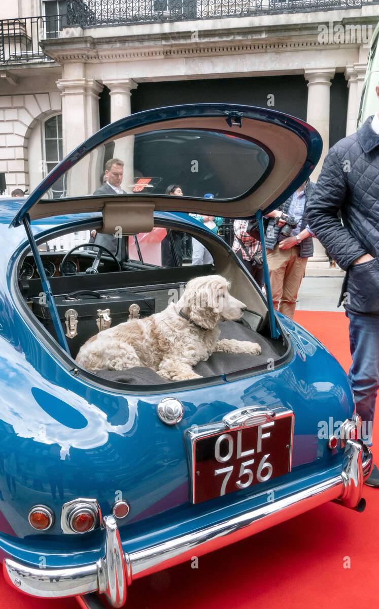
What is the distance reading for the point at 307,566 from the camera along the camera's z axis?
8.03 feet

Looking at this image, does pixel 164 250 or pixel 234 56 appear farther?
pixel 234 56

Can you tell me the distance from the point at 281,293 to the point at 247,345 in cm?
348

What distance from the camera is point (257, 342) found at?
3167 millimetres

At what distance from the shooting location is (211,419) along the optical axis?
2.16 m

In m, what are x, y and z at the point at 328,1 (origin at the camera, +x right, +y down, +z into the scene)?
(3.75, -8.14, 14.10)

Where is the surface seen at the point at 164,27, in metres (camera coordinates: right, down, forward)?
(-0.71, -7.74, 14.66)

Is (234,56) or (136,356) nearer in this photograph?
(136,356)

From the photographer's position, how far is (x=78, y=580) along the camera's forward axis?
1.73 meters

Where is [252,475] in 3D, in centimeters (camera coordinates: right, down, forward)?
(27, 73, 218)

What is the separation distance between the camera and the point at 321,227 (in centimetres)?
300

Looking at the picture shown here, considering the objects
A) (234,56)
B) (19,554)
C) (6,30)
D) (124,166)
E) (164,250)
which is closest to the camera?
(19,554)

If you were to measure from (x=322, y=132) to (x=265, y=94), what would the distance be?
8.06 feet

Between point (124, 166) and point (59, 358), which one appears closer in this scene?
point (59, 358)

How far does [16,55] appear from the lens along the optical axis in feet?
58.9

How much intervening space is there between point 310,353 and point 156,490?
1216 millimetres

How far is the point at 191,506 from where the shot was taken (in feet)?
6.73

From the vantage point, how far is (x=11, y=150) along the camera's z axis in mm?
18464

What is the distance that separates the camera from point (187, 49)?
48.3 feet

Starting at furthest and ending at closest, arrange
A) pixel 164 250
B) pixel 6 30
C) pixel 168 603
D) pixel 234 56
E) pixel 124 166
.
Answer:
pixel 6 30 > pixel 234 56 > pixel 164 250 > pixel 124 166 > pixel 168 603

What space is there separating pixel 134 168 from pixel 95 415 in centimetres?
130

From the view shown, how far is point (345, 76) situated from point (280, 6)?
259cm

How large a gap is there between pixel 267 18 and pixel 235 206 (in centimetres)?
1291
